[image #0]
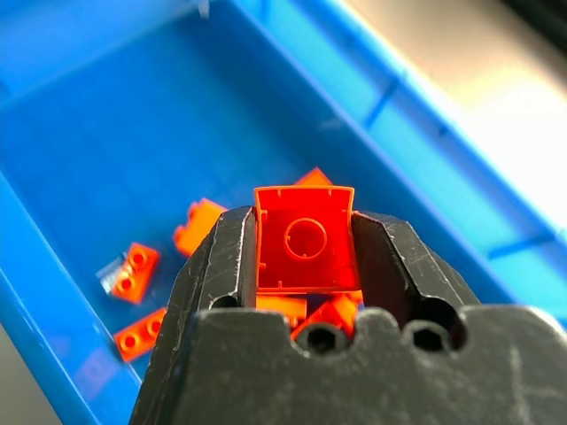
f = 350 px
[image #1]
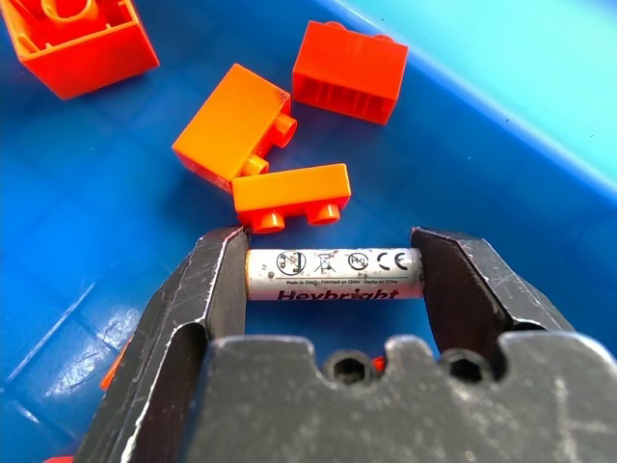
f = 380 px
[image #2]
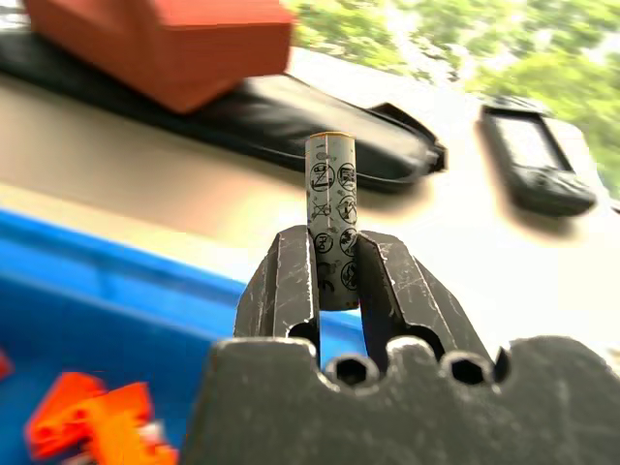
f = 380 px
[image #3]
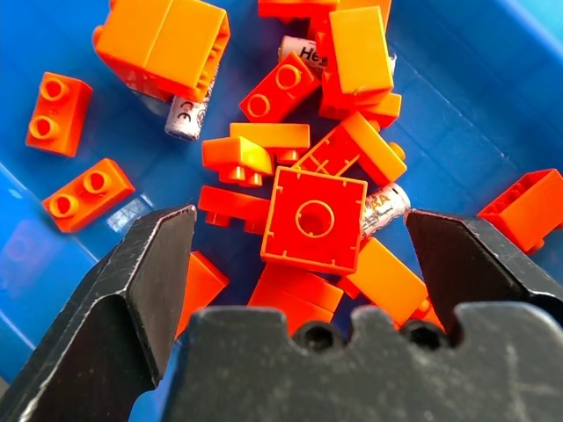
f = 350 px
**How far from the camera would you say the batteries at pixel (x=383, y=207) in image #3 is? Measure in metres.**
0.132 m.

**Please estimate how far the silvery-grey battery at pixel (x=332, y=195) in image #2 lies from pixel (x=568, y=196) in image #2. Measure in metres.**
0.305 m.

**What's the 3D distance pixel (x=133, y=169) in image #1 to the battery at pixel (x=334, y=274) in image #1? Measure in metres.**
0.068 m.

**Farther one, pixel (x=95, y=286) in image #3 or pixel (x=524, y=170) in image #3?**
Pixel (x=524, y=170) in image #3.

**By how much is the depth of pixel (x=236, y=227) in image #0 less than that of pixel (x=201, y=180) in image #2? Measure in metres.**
0.223 m.

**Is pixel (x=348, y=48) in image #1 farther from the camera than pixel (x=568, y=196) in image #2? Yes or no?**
No.

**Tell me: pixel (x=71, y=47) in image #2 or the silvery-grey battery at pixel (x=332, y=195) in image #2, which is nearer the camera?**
The silvery-grey battery at pixel (x=332, y=195) in image #2.

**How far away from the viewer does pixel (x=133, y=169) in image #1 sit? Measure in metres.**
0.114 m.

